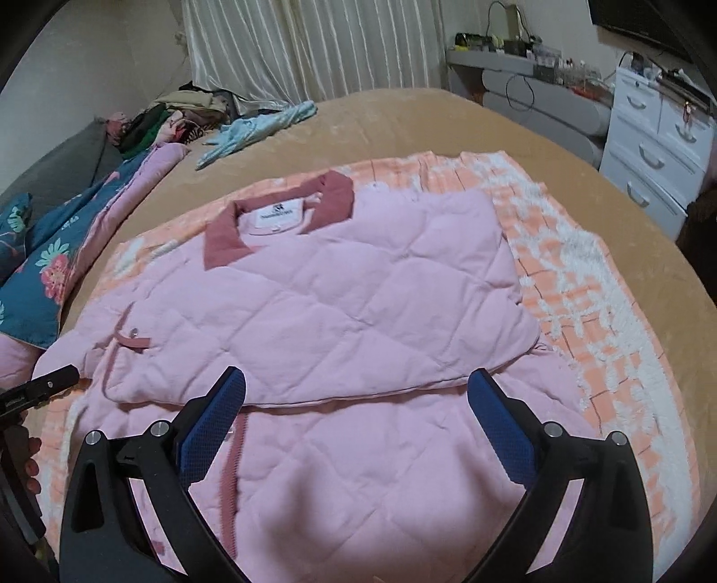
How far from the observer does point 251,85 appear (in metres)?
1.807

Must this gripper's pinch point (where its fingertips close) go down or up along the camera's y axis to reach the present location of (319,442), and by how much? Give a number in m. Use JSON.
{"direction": "down", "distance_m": 0.069}

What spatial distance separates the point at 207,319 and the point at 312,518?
19.5 centimetres

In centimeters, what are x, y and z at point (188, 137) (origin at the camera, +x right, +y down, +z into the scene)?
(-120.1, -112.6, 145.5)

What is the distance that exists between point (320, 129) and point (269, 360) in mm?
819

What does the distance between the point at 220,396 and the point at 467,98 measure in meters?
3.011

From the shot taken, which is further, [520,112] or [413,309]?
[520,112]

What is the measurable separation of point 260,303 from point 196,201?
54.9 centimetres

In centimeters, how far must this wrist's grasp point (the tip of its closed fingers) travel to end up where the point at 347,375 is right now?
5.8

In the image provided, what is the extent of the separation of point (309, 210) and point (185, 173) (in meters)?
0.826

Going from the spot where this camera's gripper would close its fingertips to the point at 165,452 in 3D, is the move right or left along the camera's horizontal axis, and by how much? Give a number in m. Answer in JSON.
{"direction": "left", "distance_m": 0.055}

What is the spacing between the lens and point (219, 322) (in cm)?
22.6

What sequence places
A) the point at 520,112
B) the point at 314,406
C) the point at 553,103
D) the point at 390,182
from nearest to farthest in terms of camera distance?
1. the point at 314,406
2. the point at 390,182
3. the point at 553,103
4. the point at 520,112

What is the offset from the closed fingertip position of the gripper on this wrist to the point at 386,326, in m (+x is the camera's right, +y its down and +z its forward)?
(0.021, -0.013, 0.068)

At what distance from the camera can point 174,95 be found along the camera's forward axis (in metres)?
1.386

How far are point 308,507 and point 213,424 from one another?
11.7 cm

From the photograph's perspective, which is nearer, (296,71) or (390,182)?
(390,182)

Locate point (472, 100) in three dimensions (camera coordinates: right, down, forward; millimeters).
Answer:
(1111, -1862, 1977)

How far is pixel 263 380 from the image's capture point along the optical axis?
0.190 m

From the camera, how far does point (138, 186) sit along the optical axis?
788 millimetres

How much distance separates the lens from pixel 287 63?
171.7cm

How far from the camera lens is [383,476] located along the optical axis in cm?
15.1

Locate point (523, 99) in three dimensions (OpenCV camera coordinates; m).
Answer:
(1.012, -1.179, 1.116)

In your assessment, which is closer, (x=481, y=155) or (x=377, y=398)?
(x=377, y=398)

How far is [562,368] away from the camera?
0.541 feet

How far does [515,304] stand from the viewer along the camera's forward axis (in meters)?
0.193

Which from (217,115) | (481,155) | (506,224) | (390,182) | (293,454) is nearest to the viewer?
(293,454)
